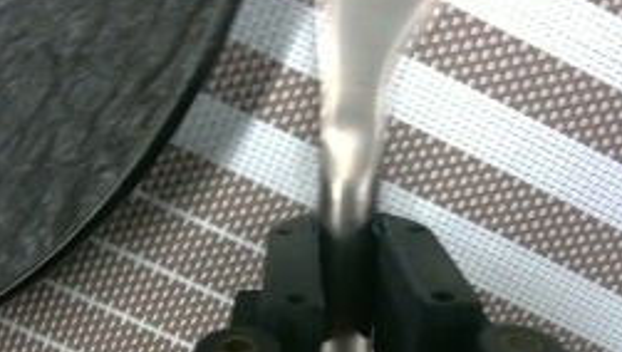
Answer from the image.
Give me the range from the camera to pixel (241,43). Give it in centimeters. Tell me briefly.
The distance between the lens and pixel (241,43) is 10.8 centimeters.
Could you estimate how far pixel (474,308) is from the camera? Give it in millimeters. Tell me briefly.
In this image, the depth of pixel (474,308) is roughly 71 millimeters.
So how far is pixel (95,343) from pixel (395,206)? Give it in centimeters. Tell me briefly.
The Euclidean distance from pixel (95,343) to pixel (395,206) measures 7.3 centimeters.
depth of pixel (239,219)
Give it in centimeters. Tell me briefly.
Pixel (239,219) sits 11.2 centimeters from the camera.
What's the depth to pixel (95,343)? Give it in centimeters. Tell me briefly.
Pixel (95,343) appears at a camera distance of 11.6 centimeters.
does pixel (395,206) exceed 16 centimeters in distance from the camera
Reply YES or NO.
NO
